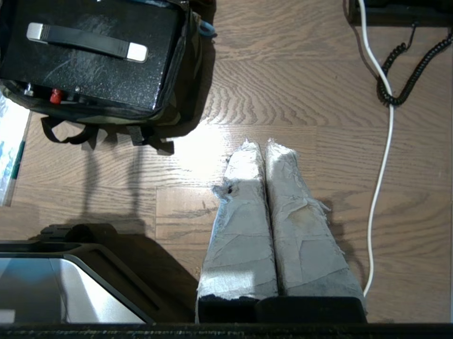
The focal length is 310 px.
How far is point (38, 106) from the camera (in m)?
0.506
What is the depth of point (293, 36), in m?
0.640
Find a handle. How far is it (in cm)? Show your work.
Location: (51, 34)
Opposite edges: (27, 29), (147, 53)
Size in pixels = √((147 − 27)² + (53 − 29)²) = 122 px
Real size ≈ 19.9 cm
Distance from the camera = focal length × real size ÷ size in pixels = 310 × 19.9 ÷ 122 = 50.6 cm
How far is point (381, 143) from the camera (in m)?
0.624
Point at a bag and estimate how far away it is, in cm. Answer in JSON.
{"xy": [95, 60], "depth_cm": 48.9}
